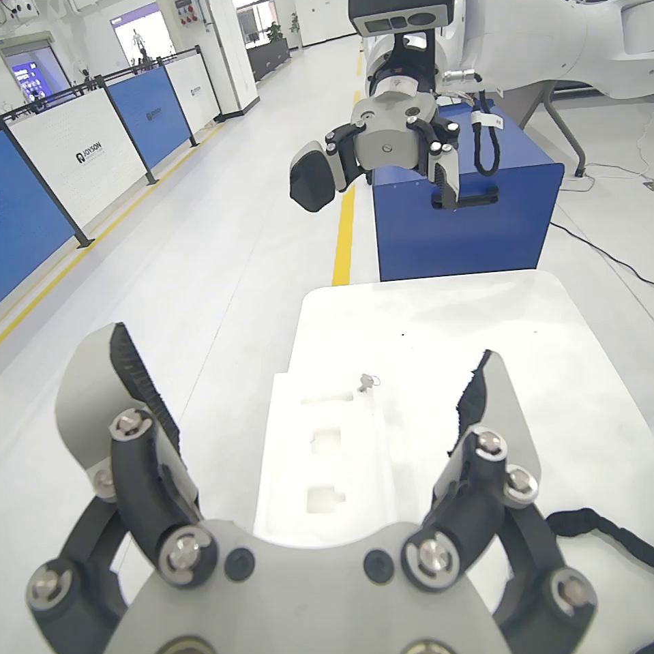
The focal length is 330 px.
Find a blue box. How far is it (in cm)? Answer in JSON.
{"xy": [420, 241], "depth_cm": 82.0}
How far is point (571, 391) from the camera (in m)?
0.532
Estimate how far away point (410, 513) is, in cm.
45.8
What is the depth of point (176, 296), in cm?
210.4
